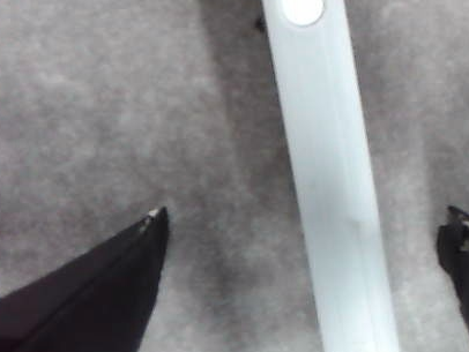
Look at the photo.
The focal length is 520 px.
How much lateral travel brings the tool tip in line with the pale grey bar at (327, 166)?
Answer:
0.5 centimeters to the right, roughly.
In the wrist cam view, is the pale grey bar at (327, 166) up or down from where the gripper points, and by how much?
Answer:
1.8 centimeters up.
